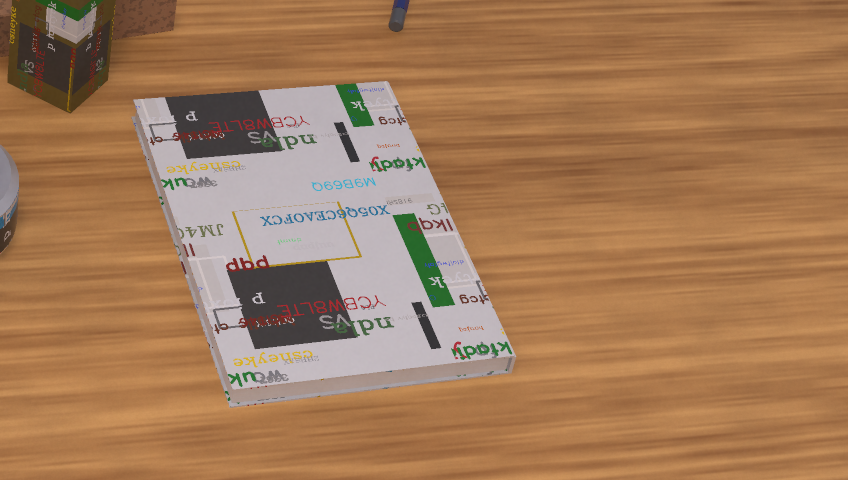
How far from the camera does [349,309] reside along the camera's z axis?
1080 mm

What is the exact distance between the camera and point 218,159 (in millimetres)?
1144

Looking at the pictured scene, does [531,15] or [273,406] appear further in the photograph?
[531,15]

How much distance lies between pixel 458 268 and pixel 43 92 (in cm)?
24.5

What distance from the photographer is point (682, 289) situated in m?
1.15

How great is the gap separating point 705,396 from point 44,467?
1.085 feet

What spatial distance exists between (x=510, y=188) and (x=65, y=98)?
243 mm

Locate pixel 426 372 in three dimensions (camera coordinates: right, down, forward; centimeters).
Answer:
(0.1, 6.4, 106.7)

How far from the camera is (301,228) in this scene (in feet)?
3.66

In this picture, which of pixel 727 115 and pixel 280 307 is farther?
pixel 727 115

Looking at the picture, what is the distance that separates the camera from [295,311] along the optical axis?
1072 millimetres

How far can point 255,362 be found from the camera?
1.04 metres

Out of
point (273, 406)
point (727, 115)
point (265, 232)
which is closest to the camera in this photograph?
point (273, 406)

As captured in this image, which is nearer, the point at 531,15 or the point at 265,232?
the point at 265,232

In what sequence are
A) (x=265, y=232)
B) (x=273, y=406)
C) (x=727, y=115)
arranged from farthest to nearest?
1. (x=727, y=115)
2. (x=265, y=232)
3. (x=273, y=406)

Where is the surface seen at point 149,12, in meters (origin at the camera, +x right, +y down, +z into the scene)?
(-0.152, -0.126, 1.218)

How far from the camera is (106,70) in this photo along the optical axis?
1186mm

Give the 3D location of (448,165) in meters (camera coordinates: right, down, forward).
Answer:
(0.013, -0.040, 1.192)

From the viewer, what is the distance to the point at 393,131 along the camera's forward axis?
3.887ft

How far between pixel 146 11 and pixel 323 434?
0.30 metres

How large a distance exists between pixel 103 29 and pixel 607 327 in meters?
0.31

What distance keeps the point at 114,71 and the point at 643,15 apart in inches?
12.97

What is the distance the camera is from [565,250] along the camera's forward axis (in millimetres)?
1159
